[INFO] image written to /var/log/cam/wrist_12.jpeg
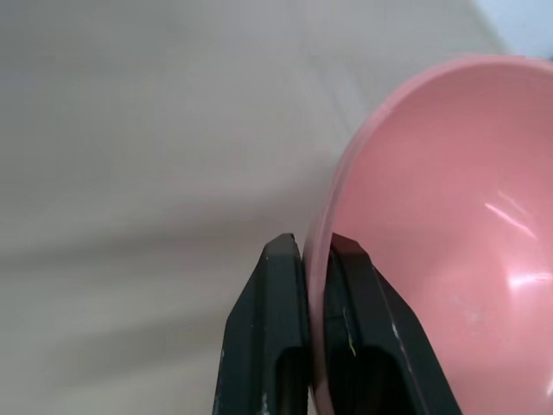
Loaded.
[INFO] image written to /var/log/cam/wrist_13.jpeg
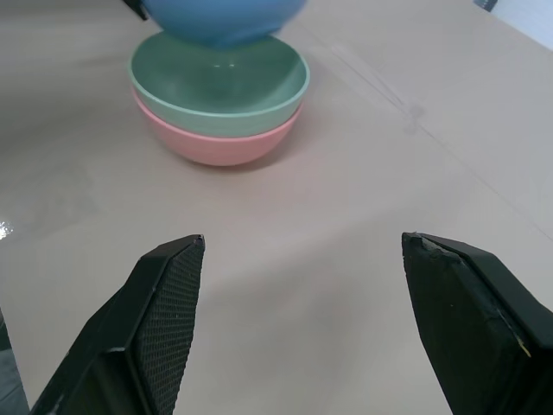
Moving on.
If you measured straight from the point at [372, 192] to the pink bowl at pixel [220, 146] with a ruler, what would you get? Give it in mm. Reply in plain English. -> I get 139 mm.
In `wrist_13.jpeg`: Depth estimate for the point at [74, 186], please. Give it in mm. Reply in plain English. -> About 250 mm.
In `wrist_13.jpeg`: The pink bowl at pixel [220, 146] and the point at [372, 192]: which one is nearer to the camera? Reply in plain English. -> the pink bowl at pixel [220, 146]
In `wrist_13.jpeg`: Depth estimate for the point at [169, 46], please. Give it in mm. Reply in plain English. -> Maybe 278 mm.
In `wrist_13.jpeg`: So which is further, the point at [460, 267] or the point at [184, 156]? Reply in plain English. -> I think the point at [184, 156].
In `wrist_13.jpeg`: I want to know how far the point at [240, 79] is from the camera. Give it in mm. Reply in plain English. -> I'd estimate 318 mm.
